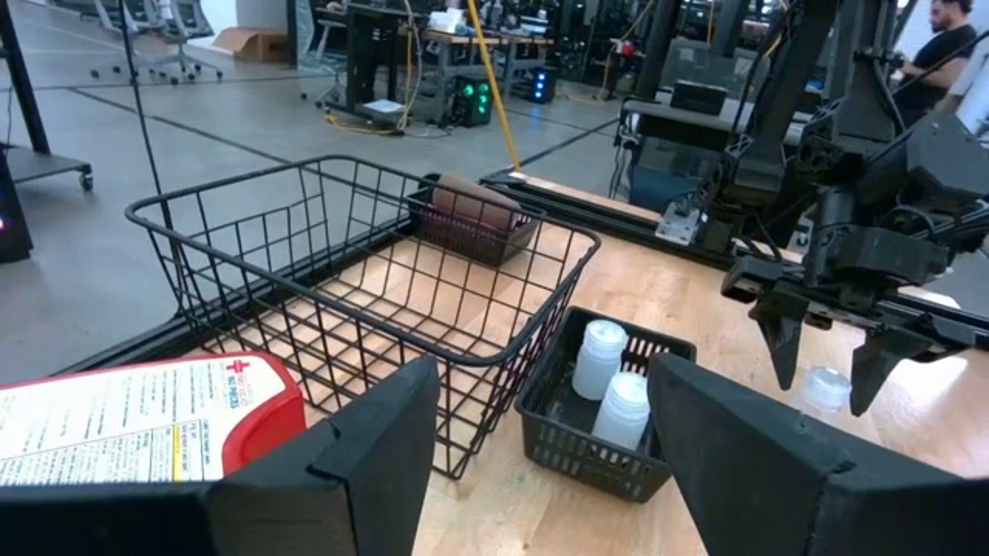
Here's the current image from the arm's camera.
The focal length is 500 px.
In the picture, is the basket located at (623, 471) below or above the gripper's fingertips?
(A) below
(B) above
A

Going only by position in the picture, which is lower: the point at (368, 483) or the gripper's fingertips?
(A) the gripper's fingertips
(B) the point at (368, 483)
B

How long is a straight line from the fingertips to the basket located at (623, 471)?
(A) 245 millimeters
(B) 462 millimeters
A

